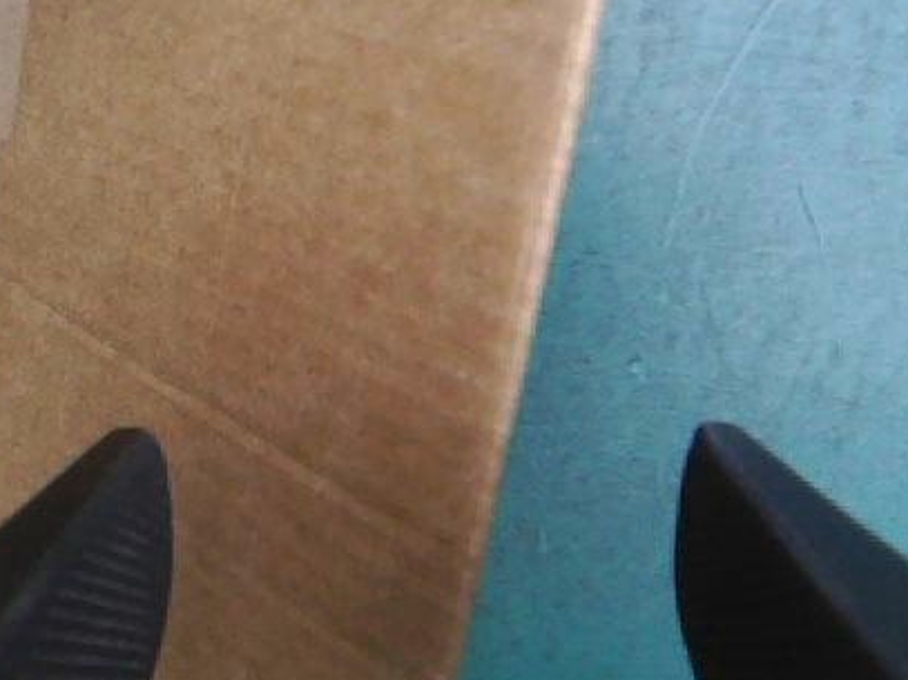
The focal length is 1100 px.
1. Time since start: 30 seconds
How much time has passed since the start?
30 seconds
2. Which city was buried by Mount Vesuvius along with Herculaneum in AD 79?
Pompeii was buried by the eruption.
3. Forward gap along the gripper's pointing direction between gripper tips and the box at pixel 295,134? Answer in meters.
0.026 metres
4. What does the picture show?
A close-up of brown cardboard next to a scratched blue-teal surface, with two dark gripper fingers at the lower edges.
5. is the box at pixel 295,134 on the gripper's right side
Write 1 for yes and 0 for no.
0
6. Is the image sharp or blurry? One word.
Blurry
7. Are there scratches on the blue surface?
Yes, there are scratches.
